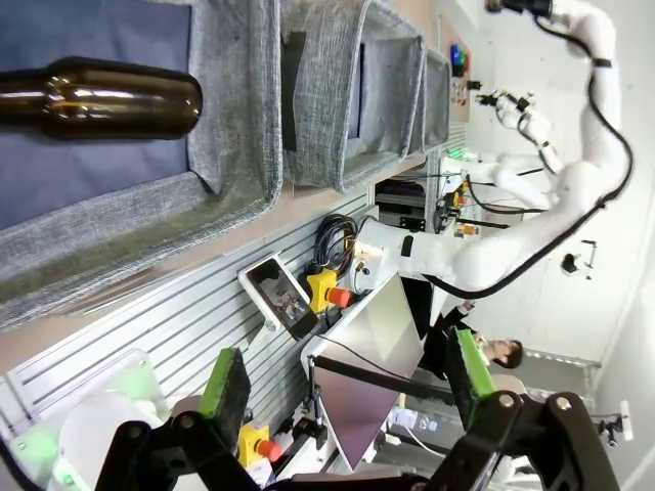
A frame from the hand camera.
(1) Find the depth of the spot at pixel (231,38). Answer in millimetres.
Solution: approx. 294 millimetres
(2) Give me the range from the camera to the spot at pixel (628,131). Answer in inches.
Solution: approx. 91.4 inches
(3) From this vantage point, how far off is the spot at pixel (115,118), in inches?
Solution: approx. 8.0 inches
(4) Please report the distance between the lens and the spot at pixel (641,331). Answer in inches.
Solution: approx. 94.9 inches
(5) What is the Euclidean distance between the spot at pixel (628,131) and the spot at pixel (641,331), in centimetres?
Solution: approx. 177.1 centimetres
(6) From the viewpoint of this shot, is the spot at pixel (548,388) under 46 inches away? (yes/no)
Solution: no
